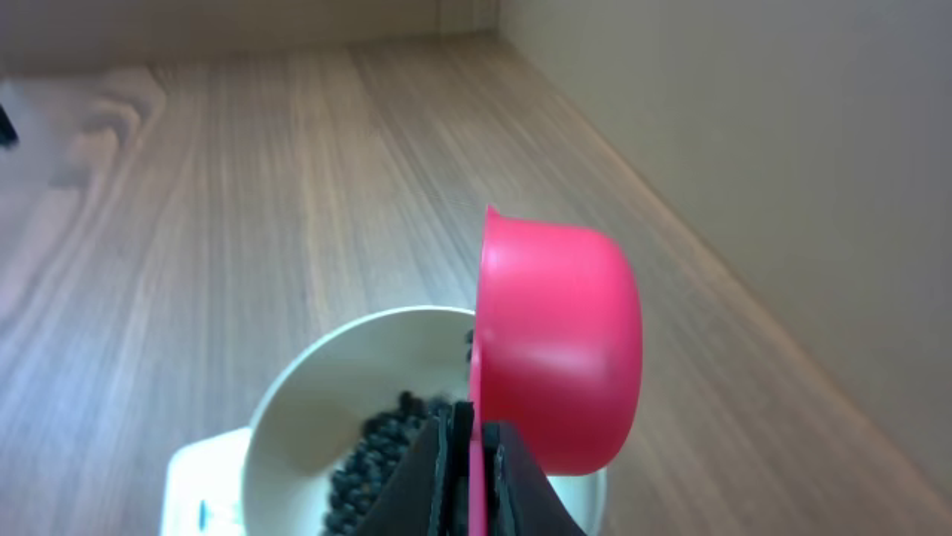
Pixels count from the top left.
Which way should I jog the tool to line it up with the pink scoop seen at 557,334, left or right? Right.
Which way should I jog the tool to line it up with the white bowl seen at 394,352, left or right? Left.
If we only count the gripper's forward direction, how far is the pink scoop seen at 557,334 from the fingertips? Around 1.5 inches.
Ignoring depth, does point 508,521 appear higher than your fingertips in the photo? No.
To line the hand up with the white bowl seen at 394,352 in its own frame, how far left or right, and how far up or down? Left 1.9 inches; down 3.9 inches.
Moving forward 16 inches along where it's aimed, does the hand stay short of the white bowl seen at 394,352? No.
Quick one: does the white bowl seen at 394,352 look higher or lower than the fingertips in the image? Higher.
